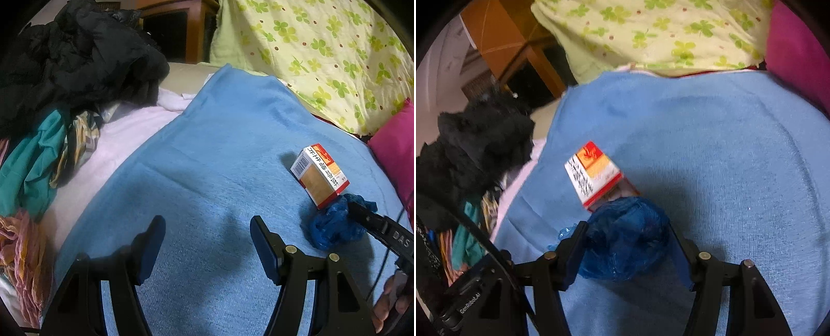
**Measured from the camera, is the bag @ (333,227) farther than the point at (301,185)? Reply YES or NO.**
NO

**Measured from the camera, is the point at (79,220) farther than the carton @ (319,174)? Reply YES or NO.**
NO

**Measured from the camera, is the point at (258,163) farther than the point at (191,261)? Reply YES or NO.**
YES

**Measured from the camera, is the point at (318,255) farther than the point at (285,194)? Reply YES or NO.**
NO

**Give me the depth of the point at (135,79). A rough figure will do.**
12 inches or so.

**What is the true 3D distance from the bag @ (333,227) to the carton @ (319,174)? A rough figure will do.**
About 3 inches, straight-line.

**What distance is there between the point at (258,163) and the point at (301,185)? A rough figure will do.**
Roughly 3 inches.

